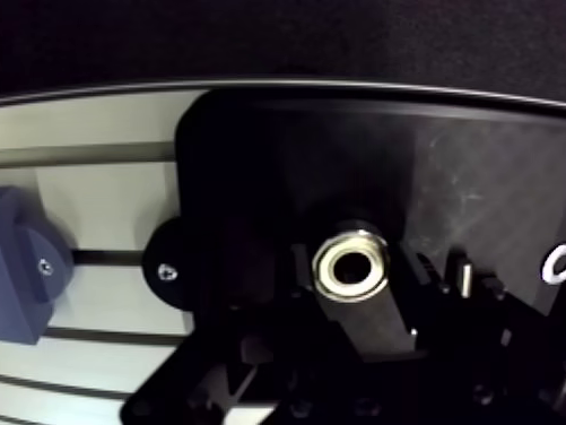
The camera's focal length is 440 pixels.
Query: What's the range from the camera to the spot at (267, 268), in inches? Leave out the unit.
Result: 7.4
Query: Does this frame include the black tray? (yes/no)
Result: Yes.
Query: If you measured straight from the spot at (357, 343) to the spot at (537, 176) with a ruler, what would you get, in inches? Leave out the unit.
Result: 4.7
